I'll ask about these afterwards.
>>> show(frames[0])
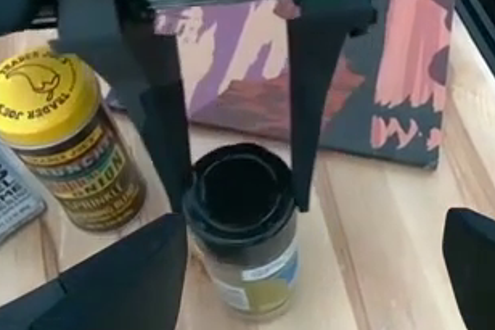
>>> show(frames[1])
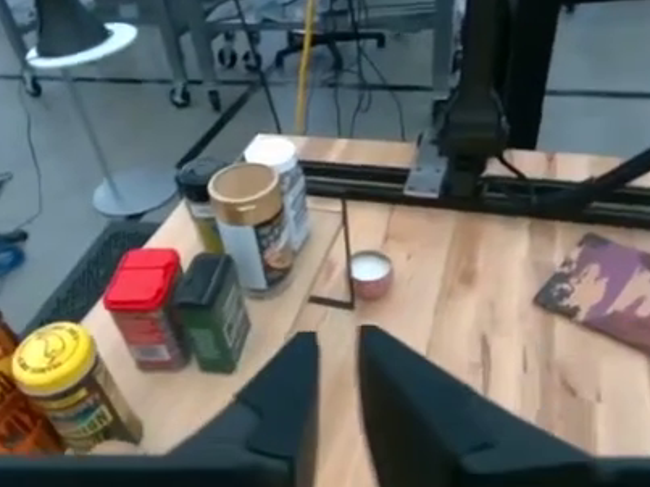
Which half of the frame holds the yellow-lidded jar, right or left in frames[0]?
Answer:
left
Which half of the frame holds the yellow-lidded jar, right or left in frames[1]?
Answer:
left
